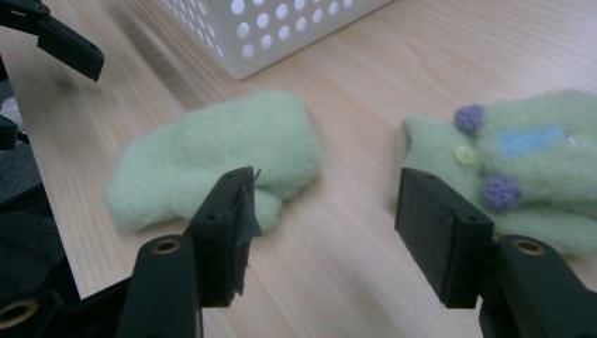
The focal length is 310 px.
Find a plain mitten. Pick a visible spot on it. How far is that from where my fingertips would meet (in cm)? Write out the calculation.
Where the fingertips would meet: at (321, 192), depth ≈ 11.2 cm
Plain mitten: at (211, 159), depth ≈ 15.9 cm
Ahead = object depth − fingertip depth = 15.9 − 11.2 = 4.7 cm
Right of the fingertips ≈ -5.3 cm
Down from the fingertips ≈ -1.3 cm
Straight-line distance = √(ahead² + right² + down²) = √(4.7² + (-5.3)² + (-1.3)²) = 7.2 cm
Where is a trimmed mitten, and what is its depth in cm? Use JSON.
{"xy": [535, 169], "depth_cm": 13.5}
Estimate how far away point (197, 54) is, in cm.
24.7
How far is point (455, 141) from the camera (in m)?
0.160
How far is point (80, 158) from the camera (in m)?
0.198
